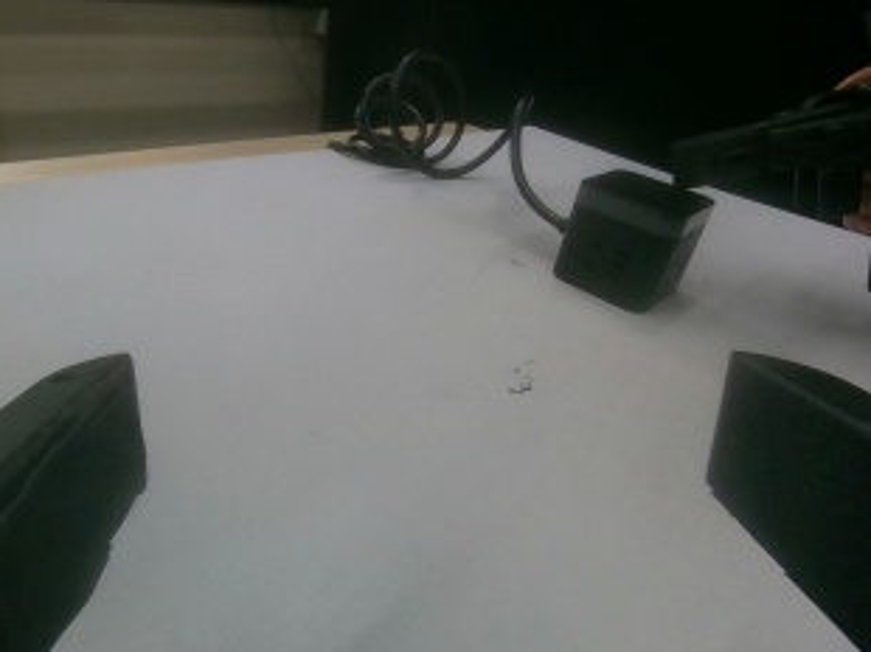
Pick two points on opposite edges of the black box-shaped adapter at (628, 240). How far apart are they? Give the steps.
True size ≈ 6.9 cm
Opposite edges: (605, 300), (653, 180)
Apparent size = √((653 − 605)² + (300 − 180)²) = 129 px
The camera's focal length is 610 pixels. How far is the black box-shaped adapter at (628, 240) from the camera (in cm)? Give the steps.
Distance = focal length × true size ÷ apparent size = 610 × 6.9 ÷ 129 = 32.6 cm
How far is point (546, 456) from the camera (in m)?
0.22
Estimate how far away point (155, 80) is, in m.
1.38
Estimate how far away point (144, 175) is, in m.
0.40
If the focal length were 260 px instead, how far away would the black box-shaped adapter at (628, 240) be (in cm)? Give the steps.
Distance = focal length × true size ÷ apparent size = 260 × 6.9 ÷ 129 = 13.9 cm
